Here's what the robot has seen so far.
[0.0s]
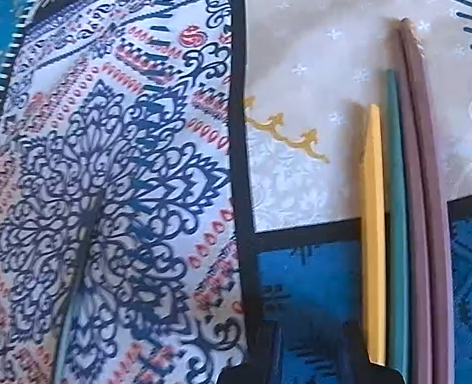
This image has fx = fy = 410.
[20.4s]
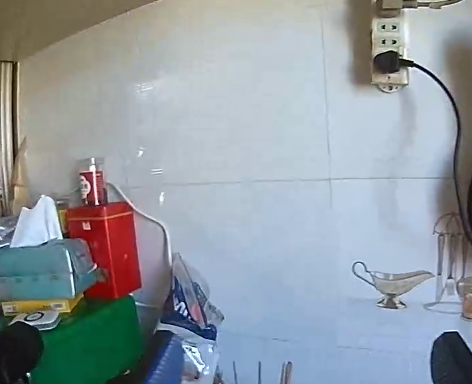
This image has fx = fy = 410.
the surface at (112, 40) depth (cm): 85
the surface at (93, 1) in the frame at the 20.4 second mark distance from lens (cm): 73
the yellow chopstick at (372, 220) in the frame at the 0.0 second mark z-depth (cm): 13
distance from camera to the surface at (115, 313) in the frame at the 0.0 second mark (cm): 16
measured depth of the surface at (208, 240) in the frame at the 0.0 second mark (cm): 15
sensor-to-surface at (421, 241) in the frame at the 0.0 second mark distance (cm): 12
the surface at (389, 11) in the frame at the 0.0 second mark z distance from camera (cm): 16
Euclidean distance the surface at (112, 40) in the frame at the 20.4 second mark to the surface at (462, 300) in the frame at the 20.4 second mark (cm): 87
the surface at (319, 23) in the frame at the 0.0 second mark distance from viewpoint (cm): 17
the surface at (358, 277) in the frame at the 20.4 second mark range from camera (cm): 64
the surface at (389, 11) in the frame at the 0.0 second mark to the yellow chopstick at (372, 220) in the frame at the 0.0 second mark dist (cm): 10
